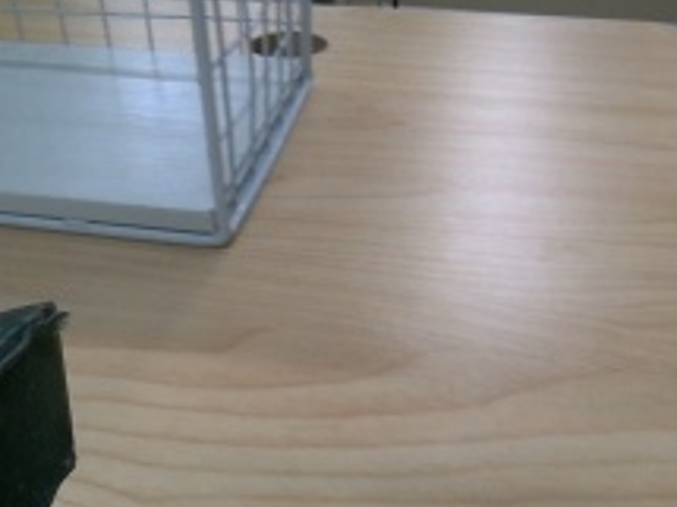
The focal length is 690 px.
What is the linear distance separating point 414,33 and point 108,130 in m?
0.223

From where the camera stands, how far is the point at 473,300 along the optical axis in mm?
230

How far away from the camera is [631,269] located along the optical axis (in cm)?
24.3

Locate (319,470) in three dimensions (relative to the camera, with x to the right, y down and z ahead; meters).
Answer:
(-0.005, 0.057, 0.176)

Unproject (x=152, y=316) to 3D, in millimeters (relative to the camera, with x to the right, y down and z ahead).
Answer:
(-61, 21, 224)

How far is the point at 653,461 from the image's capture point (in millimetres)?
177

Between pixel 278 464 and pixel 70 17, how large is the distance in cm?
39.8

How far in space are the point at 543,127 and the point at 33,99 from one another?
0.798 ft

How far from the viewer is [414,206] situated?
277 mm

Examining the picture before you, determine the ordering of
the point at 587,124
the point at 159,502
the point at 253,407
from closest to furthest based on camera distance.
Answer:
1. the point at 159,502
2. the point at 253,407
3. the point at 587,124

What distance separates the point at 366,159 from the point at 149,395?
6.13 inches

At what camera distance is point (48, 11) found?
486 mm

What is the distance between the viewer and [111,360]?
208 mm

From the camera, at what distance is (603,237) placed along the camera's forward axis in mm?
259

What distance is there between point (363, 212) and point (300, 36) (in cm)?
13.2

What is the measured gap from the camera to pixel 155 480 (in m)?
0.174

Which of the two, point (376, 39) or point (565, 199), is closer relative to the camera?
point (565, 199)

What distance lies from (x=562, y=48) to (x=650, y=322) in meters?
0.247

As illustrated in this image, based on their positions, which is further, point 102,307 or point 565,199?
point 565,199

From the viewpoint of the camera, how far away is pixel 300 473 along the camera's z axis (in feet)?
0.575

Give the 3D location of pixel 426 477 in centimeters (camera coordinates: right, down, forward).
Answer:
(2.3, 5.8, 17.4)

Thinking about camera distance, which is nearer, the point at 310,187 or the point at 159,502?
the point at 159,502

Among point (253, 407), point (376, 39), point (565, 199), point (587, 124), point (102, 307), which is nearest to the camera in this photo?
point (253, 407)
